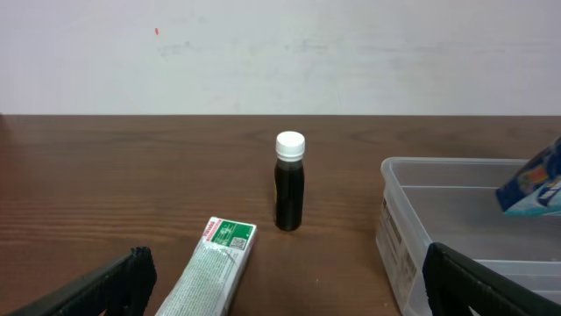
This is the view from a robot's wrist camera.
[request] Looking at the image, is the container at (441, 209) to the left or to the right of the gripper's fingertips?
[reply] Right.
[request] Which is it in the photo: is the container at (441, 209) up or down from the box at (199, 297)?
[reply] Up.
[request] With respect to the container at (441, 209), is the box at (199, 297) on the right or the left as seen in the photo?
[reply] Left.
[request] Is a 2.1 inches forward movement of the gripper going to overshoot the box at (199, 297) with the fingertips?
[reply] No.
